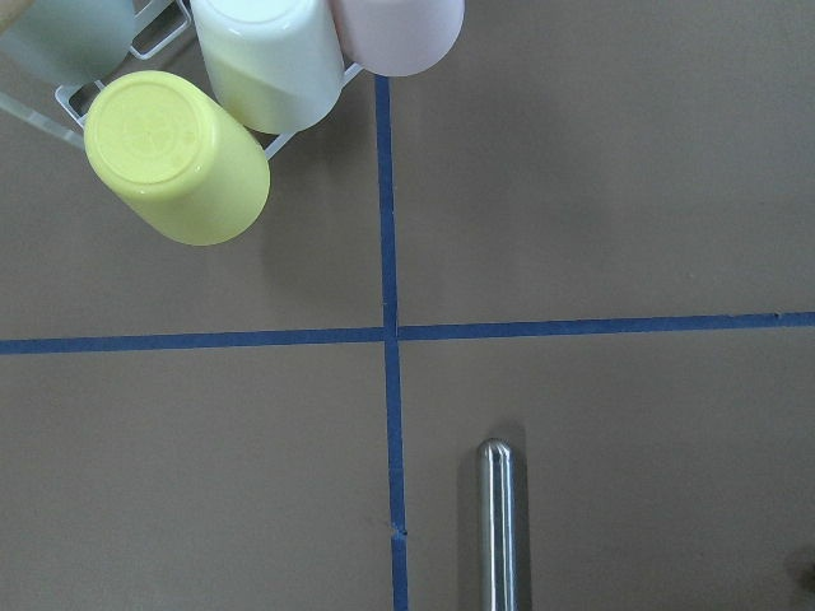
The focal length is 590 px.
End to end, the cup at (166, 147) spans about 3.7 inches.
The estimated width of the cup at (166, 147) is 2.3 inches.
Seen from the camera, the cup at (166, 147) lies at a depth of 9.9 inches.
